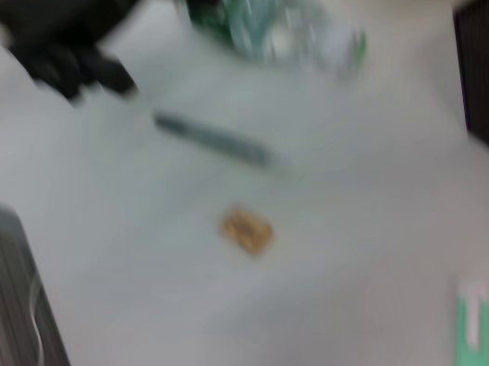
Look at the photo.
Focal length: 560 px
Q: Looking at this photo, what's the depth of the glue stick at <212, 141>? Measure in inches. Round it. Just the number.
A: 16
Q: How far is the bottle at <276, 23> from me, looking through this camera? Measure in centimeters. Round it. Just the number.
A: 39
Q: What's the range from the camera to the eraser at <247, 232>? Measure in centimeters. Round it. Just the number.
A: 35
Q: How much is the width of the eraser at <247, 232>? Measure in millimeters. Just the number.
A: 23
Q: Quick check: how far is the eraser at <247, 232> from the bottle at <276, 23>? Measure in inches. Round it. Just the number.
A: 6
